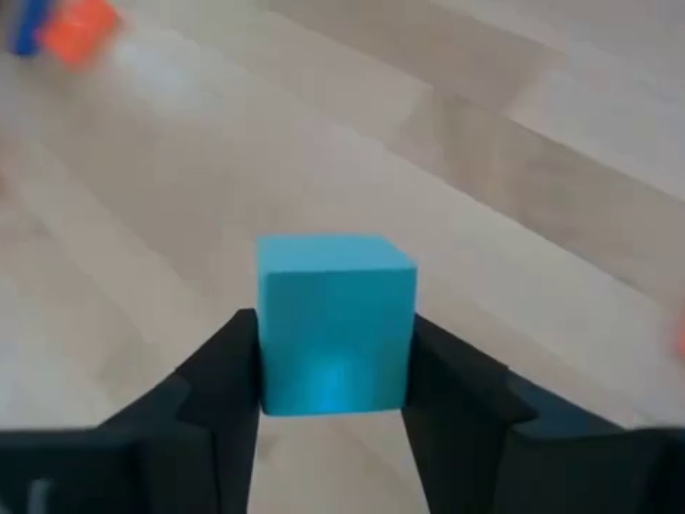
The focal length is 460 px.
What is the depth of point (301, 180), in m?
0.30
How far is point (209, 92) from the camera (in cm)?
35.0
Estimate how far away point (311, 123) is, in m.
0.31
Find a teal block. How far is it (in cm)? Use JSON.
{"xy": [337, 279], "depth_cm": 8.4}
